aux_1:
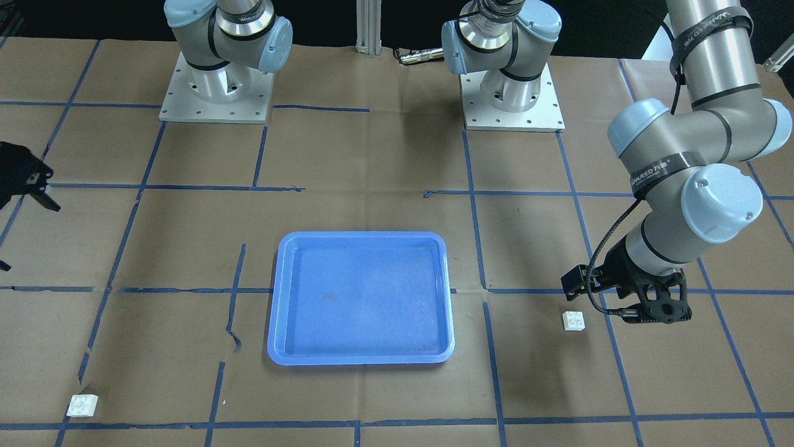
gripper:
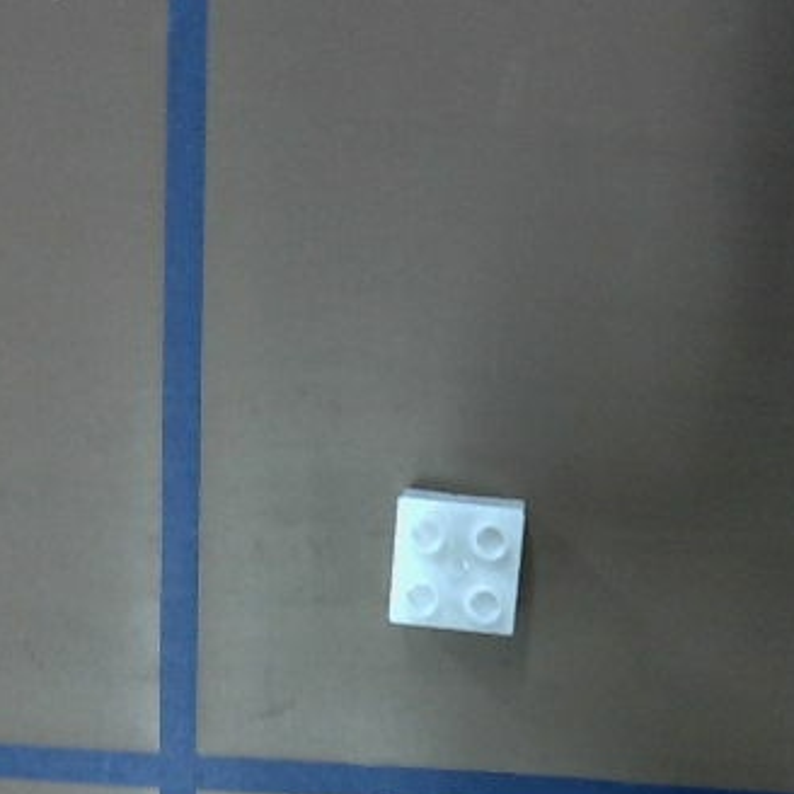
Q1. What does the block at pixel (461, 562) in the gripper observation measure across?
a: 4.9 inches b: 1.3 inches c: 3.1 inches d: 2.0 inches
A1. b: 1.3 inches

